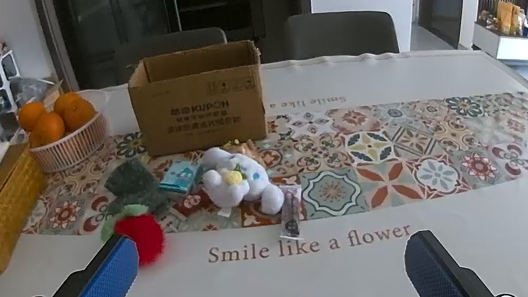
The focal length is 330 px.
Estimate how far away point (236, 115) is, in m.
0.571
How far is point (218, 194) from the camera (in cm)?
43.8
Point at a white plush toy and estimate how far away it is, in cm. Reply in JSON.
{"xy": [234, 178], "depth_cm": 44.3}
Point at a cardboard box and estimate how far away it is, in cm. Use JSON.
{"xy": [196, 98], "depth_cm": 54.0}
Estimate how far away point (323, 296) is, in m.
0.346
